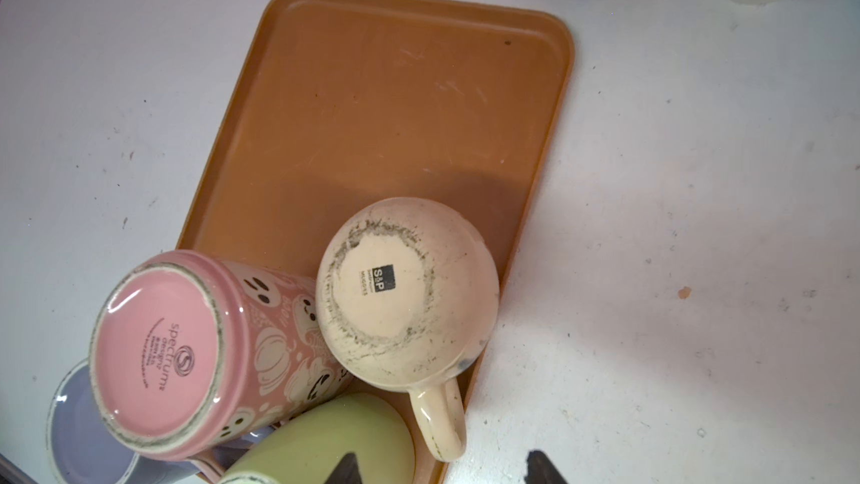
Pretend the robot grabs the cream mug at (407, 283) and brings it to the ghost-print pink mug at (211, 360). Does the gripper carry it left or right in the frame?
left
Direction check: does moving the ghost-print pink mug at (211, 360) to the tray at (394, 95) mean going left or right in the image?
right
For the tray at (394, 95) to reach the cream mug at (407, 283), which depth direction relative to the camera is needed: farther or closer?
closer
To reach the tray at (394, 95), does the gripper need to move down or up in the image?
up
